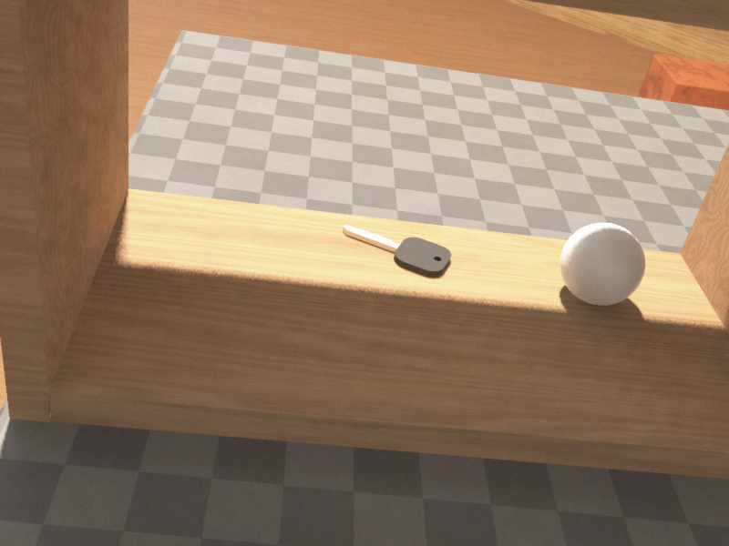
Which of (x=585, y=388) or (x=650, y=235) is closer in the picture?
(x=585, y=388)

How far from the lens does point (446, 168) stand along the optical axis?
556mm

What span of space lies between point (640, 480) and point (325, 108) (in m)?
0.35

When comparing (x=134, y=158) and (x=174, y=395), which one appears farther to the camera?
(x=134, y=158)

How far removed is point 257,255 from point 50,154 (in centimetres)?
14.4

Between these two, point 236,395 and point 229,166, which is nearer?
point 236,395

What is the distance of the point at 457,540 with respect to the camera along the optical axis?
311 millimetres

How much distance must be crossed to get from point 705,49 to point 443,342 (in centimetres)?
335.4

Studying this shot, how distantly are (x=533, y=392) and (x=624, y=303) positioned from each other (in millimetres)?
97

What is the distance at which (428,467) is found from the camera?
0.34 m

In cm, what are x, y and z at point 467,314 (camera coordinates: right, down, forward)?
(4.9, 2.0, 40.1)

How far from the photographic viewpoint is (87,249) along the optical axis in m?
0.36

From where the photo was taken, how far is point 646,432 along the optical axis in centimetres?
35.3

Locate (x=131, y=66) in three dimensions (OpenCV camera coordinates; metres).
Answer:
(-0.692, -0.614, 2.513)

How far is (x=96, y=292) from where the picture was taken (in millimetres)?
371

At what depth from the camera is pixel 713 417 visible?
0.37m

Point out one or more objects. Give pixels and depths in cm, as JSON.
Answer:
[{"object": "key", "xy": [409, 252], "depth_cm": 43.1}]

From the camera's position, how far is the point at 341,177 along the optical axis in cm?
52.3
